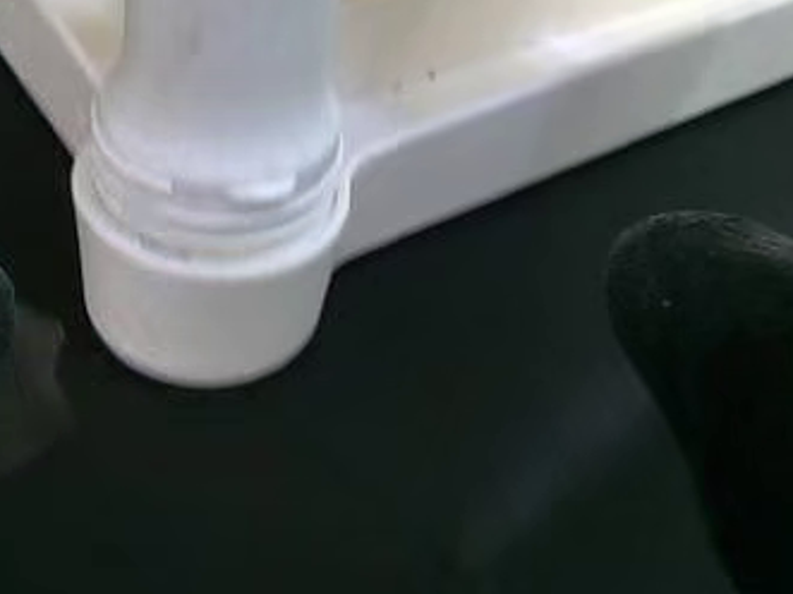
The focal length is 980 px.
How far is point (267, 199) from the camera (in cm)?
16.6
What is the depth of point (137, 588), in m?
0.158
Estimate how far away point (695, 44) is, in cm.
25.3
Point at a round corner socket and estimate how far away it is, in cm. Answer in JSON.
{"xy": [192, 322], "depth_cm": 17.6}
